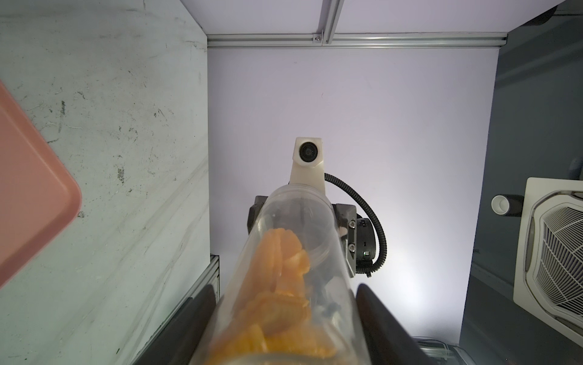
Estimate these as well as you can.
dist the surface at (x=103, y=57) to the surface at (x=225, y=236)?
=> 61.2 cm
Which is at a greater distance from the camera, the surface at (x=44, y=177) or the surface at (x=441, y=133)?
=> the surface at (x=441, y=133)
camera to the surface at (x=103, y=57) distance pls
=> 30.9 cm
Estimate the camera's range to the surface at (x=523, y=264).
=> 161.1 cm
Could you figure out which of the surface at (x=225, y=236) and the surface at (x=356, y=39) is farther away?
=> the surface at (x=225, y=236)
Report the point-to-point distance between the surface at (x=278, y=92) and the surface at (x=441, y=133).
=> 57.9 cm
